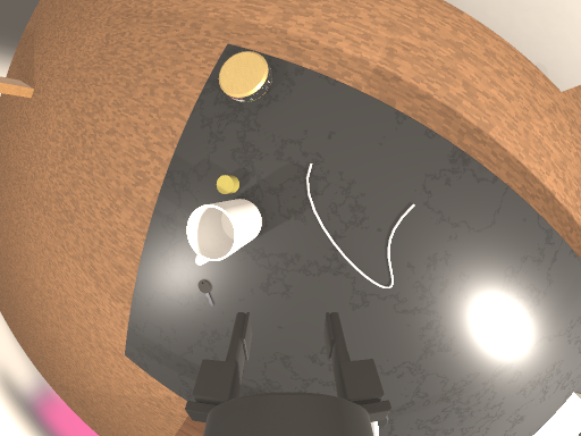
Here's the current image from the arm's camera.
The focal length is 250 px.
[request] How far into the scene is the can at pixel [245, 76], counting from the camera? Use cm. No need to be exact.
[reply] 35 cm.
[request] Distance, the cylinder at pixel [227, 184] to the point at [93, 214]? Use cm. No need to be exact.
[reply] 143 cm.
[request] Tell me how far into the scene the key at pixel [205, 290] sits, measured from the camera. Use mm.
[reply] 451 mm.
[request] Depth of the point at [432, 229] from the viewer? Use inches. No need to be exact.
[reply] 14 in.
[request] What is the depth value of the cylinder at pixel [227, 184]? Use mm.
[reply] 391 mm.
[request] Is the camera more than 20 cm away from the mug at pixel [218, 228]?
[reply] Yes.
